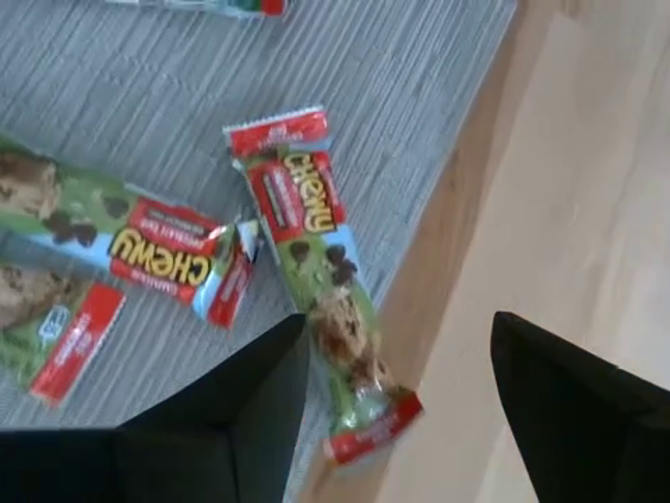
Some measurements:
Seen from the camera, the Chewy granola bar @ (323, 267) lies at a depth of 179 mm.
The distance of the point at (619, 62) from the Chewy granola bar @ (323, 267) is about 199 mm.
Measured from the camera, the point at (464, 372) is 201 mm away.
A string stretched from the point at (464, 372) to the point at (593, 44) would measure 186 mm.
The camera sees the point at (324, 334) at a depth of 175 mm.
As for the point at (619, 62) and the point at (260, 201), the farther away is the point at (619, 62).
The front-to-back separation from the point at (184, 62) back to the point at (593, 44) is 40 mm.
